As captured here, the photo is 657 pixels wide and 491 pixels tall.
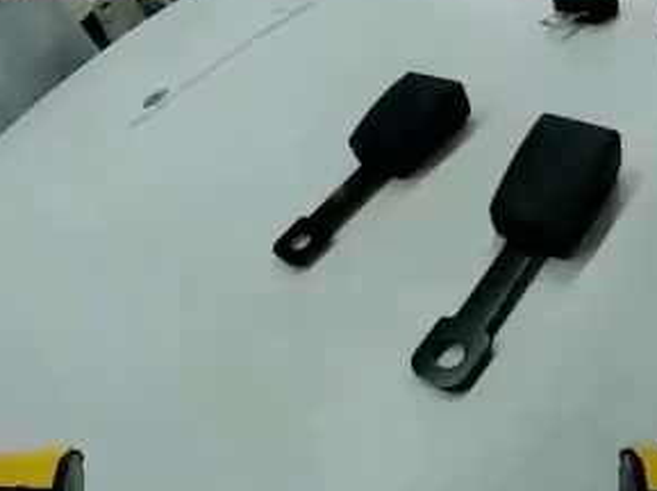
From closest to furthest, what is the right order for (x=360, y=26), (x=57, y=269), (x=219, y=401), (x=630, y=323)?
(x=630, y=323) → (x=219, y=401) → (x=57, y=269) → (x=360, y=26)

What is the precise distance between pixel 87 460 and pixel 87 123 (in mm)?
552

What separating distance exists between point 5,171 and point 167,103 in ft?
1.311

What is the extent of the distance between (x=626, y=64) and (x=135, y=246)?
1.356ft

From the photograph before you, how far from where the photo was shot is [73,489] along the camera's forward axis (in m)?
0.085

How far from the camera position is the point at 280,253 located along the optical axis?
288mm

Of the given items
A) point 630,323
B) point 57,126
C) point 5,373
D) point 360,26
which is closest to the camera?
point 630,323

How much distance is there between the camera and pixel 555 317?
205mm

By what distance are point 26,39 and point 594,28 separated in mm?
1307

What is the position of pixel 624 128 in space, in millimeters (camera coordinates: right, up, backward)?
(188, 72, -259)

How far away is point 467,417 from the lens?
0.192 metres

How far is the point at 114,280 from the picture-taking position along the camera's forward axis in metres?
0.352

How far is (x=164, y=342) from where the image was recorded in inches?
11.37

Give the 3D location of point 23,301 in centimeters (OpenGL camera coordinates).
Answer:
(-29.0, -5.7, -39.2)

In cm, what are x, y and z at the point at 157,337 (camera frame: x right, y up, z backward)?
(-11.0, -6.0, -29.4)

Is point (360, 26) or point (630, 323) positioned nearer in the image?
point (630, 323)

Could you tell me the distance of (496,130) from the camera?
0.301 meters

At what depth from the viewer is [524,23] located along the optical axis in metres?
0.382

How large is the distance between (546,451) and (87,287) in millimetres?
349

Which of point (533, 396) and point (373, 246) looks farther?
point (373, 246)

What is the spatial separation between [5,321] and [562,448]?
1.493 ft

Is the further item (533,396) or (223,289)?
(223,289)

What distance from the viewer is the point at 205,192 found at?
383mm
